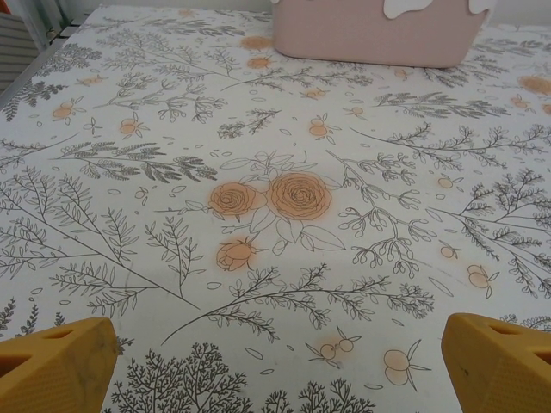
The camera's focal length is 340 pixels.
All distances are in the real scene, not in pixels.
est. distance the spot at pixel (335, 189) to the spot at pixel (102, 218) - 6 inches
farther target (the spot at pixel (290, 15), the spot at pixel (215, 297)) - the spot at pixel (290, 15)
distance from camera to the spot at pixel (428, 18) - 11 inches
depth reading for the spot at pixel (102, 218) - 8 inches
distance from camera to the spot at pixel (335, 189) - 8 inches
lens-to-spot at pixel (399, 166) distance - 9 inches
